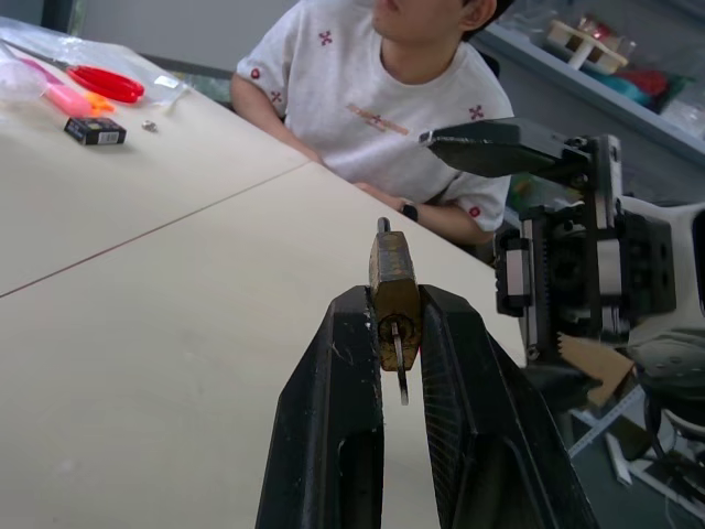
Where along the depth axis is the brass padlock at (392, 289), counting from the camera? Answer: 9.5cm.
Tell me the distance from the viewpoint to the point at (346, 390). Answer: 6.4cm.
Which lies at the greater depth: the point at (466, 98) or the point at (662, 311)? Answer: The point at (466, 98).
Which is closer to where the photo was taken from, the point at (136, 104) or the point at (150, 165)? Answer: The point at (150, 165).
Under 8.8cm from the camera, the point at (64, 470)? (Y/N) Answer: N.
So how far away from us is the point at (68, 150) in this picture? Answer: 38.8cm.
